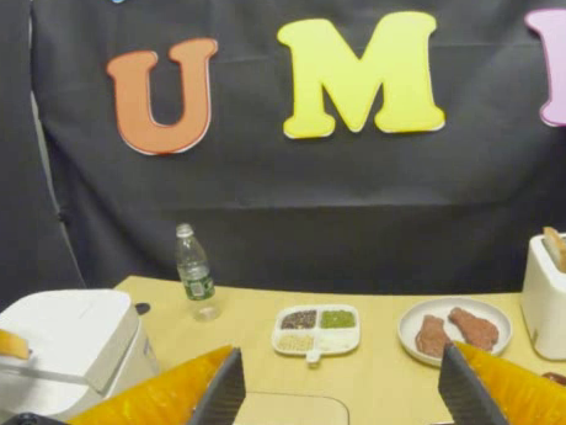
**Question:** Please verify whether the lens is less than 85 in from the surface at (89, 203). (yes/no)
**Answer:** Yes.

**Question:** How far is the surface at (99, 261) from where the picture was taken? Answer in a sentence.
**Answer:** The distance from the camera to the surface at (99, 261) is 43.8 in.

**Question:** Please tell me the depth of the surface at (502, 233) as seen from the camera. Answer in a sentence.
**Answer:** The camera is separated from the surface at (502, 233) by 30.9 in.

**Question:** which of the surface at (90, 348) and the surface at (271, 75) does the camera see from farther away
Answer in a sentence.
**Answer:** From the camera's viewpoint, the farther of the surface at (90, 348) and the surface at (271, 75) is the surface at (271, 75).

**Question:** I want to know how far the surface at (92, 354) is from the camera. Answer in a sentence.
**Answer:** From the viewpoint of this photo, the surface at (92, 354) is 16.0 in away.

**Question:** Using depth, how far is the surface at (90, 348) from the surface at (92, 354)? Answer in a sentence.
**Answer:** A string stretched from the surface at (90, 348) to the surface at (92, 354) would measure 0.7 in.

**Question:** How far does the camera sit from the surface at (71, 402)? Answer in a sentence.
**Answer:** The surface at (71, 402) is at a depth of 12.7 in.

